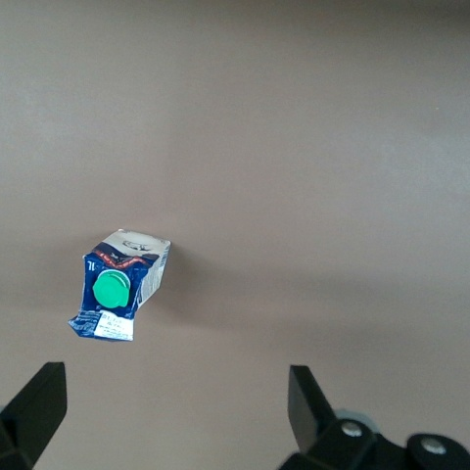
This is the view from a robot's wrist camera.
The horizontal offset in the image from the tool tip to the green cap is 2.9 inches to the left.
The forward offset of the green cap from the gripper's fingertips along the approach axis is 7.1 inches.
